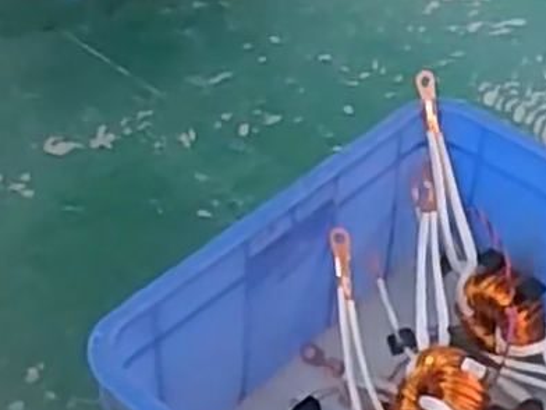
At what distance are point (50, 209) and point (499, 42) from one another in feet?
4.458

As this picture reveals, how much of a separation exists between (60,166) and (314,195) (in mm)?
1642

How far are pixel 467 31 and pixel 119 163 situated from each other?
3.690ft

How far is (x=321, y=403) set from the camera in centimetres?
87.1

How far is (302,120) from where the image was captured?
248.4 cm

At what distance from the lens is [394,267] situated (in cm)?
97.3

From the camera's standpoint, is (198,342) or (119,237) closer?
(198,342)

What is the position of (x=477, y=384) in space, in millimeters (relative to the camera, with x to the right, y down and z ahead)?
(157, 137, 771)

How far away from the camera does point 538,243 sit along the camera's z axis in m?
0.878

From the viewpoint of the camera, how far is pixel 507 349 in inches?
34.31

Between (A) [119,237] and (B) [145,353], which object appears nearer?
(B) [145,353]

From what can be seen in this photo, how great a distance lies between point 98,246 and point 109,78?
0.681 metres

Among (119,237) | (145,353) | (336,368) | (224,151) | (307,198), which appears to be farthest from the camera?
(224,151)

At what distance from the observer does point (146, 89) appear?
102.69 inches

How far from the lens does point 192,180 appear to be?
2313mm

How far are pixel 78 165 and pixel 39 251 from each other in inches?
11.83

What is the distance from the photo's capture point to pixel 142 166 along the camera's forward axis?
7.768 feet

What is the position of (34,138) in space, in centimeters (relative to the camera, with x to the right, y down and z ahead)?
(-57.7, -16.1, 243.2)

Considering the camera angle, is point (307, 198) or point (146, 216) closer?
point (307, 198)

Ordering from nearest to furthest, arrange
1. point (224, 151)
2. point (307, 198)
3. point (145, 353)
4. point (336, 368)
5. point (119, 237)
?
point (145, 353) → point (307, 198) → point (336, 368) → point (119, 237) → point (224, 151)

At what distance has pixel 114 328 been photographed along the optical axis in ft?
2.279

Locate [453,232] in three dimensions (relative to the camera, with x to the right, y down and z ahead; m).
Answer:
(0.167, 0.025, 0.920)

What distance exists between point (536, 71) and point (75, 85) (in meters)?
1.253
